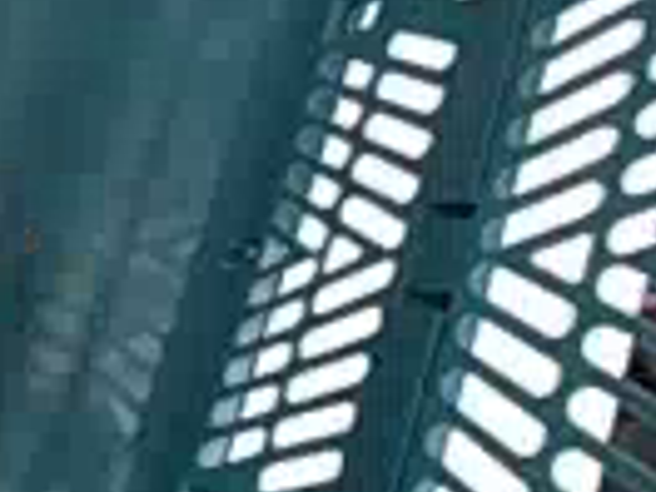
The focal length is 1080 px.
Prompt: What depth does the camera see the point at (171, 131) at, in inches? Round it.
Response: 14 inches

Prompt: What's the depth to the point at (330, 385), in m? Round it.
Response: 0.31 meters

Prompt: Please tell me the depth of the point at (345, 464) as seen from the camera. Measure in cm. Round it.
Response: 29 centimeters

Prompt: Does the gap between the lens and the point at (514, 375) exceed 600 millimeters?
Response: no

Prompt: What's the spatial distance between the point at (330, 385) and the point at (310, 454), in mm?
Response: 20 millimeters

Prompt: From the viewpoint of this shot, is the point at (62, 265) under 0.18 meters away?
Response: no

